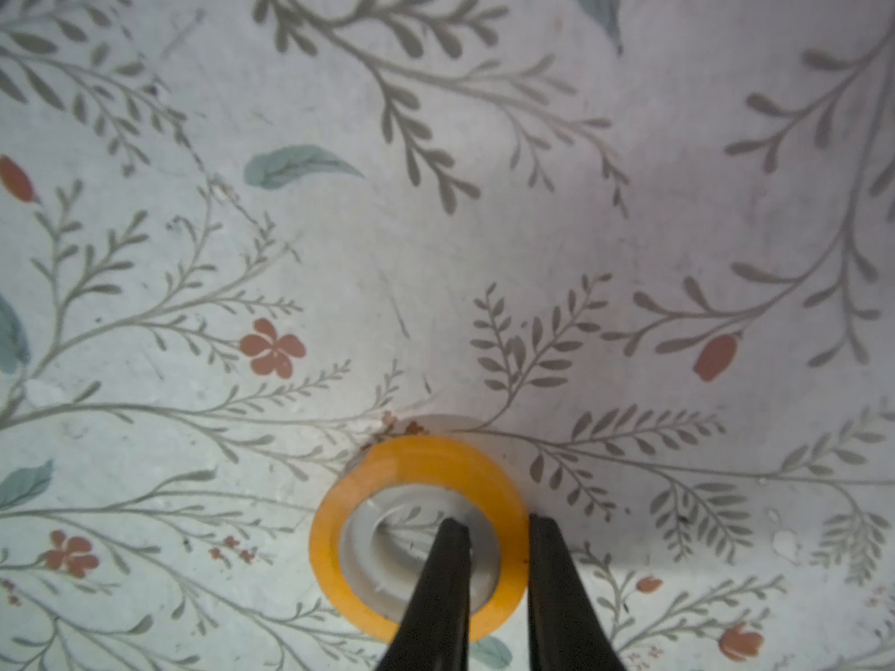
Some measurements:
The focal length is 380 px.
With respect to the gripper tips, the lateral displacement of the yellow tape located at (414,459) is 2.0 centimeters left.
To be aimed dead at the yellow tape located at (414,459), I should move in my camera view up.
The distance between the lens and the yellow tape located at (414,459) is 8.9 centimeters.
